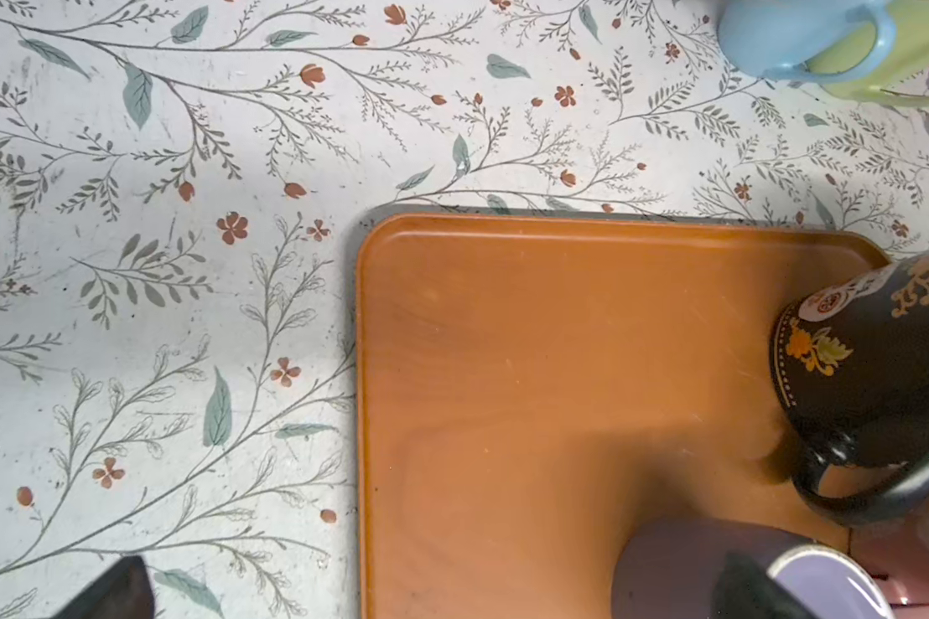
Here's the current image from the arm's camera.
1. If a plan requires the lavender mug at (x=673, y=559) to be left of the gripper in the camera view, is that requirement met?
no
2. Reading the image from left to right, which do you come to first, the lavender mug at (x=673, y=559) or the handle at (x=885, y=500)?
the lavender mug
